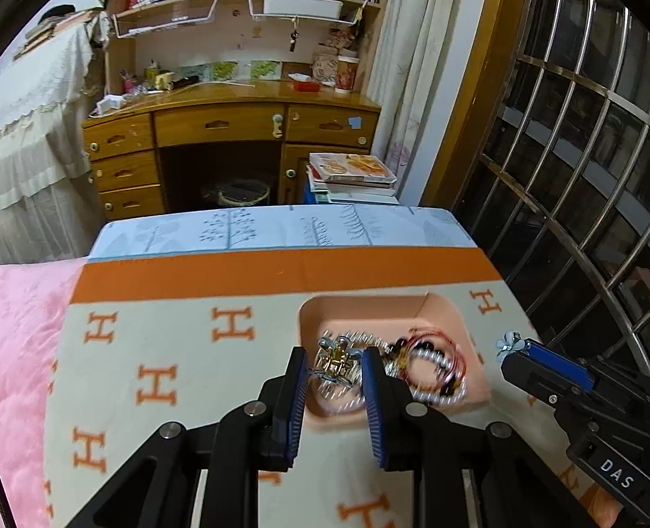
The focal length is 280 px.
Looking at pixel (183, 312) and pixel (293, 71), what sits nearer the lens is pixel (183, 312).
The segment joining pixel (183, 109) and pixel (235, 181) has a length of 537mm.
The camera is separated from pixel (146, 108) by 742mm.
